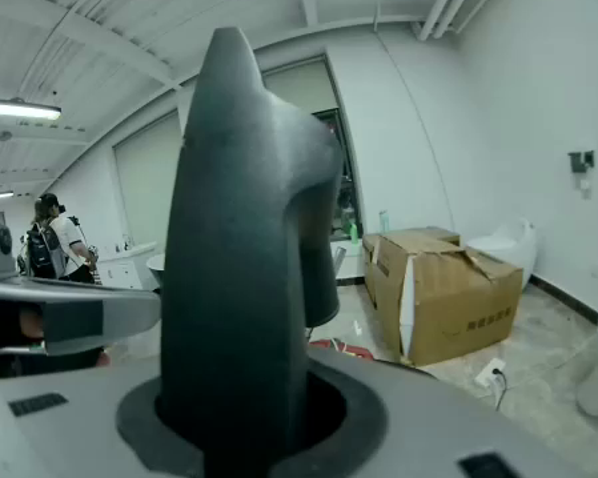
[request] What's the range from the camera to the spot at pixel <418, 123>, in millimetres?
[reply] about 1740 millimetres
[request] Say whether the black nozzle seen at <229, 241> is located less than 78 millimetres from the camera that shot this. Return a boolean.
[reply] true
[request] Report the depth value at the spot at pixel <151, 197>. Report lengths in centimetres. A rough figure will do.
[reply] about 234 centimetres
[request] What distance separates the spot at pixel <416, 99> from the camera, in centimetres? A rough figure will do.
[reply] about 169 centimetres
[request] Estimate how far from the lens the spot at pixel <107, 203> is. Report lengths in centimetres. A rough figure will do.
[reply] about 226 centimetres
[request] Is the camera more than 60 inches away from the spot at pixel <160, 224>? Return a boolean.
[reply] true
